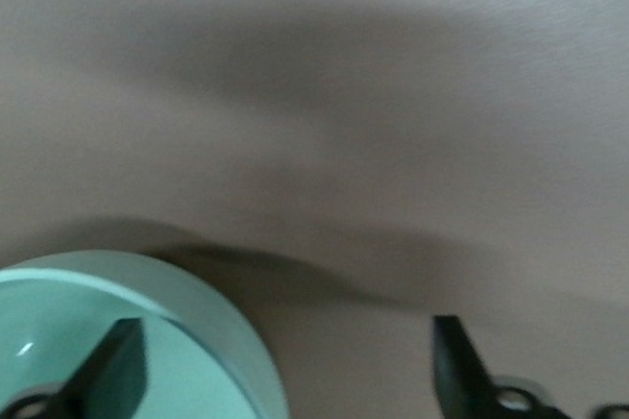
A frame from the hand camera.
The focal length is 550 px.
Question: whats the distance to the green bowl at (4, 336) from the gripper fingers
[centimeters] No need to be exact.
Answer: 12 cm

